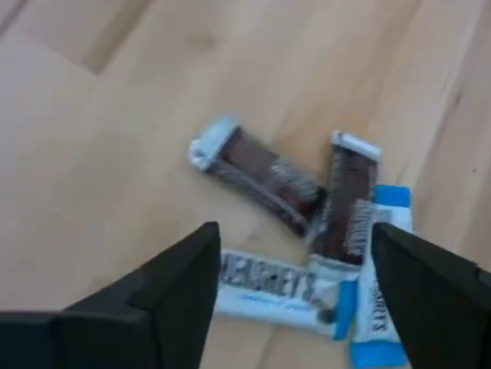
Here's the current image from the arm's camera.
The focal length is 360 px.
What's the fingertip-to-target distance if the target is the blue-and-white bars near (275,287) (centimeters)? 7.0 centimeters
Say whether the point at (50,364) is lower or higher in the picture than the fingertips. lower
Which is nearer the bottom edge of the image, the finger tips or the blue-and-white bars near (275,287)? the blue-and-white bars near (275,287)
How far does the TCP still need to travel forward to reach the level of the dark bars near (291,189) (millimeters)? 65 millimeters
